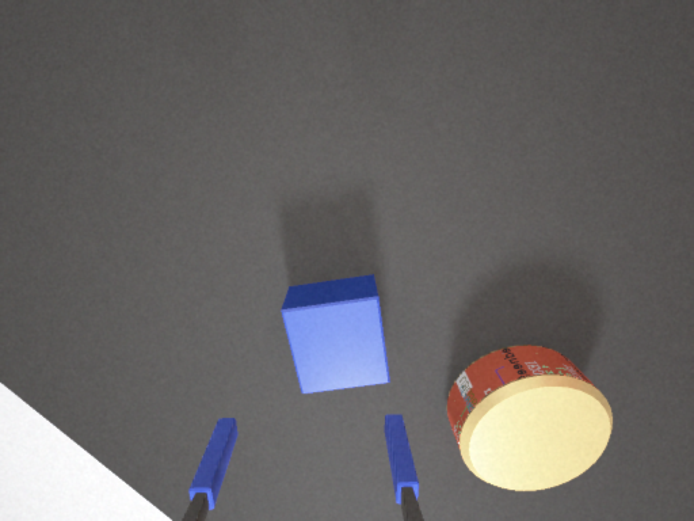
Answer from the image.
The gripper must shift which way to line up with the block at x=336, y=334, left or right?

Right

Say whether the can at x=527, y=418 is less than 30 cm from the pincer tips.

Yes

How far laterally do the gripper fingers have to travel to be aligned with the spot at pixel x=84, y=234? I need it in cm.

Left: 12.2 cm

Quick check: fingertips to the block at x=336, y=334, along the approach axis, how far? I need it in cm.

About 4.5 cm

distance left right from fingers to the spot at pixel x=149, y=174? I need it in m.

Left: 0.082 m

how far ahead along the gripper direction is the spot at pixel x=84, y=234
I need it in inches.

About 3.0 in

